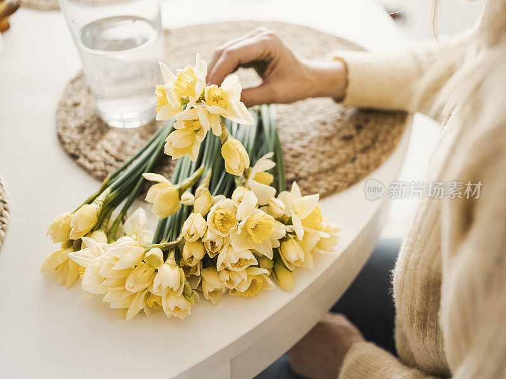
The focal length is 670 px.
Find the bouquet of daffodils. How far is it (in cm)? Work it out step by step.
Location: (192, 210)
Endpoints: (68, 286), (281, 152)
Apparent size = √((281 - 68)² + (286 - 152)²) = 252 px
True size ≈ 21.1 cm
Depth = focal length × true size / apparent size = 670 × 21.1 / 252 = 56.1 cm
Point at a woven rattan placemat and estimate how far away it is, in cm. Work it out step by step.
Location: (302, 125)
Endpoints: (59, 107), (403, 125)
Apparent size = √((403 - 59)² + (125 - 107)²) = 344 px
True size ≈ 36.9 cm
Depth = focal length × true size / apparent size = 670 × 36.9 / 344 = 71.9 cm
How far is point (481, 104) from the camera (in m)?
0.453
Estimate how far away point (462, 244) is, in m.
0.470
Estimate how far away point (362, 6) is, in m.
0.956
